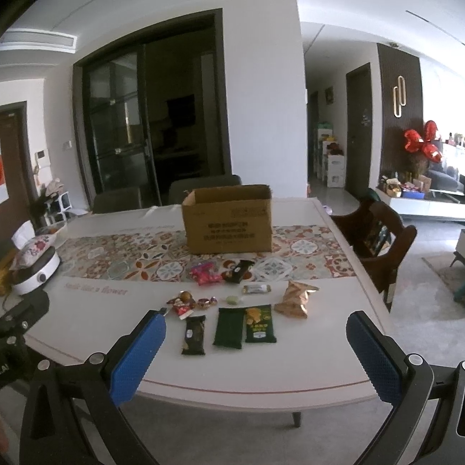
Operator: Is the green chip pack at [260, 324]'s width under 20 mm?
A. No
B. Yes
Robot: A
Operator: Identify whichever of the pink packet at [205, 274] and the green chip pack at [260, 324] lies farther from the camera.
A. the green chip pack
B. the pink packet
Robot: B
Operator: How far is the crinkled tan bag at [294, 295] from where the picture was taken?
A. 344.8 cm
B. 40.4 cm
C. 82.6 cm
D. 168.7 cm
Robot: B
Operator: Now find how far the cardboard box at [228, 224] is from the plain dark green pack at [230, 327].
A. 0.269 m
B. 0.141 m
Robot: A
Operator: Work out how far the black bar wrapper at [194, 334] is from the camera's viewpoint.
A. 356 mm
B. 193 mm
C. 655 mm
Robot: A
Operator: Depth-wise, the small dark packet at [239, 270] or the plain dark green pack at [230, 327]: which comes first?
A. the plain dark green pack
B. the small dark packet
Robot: A
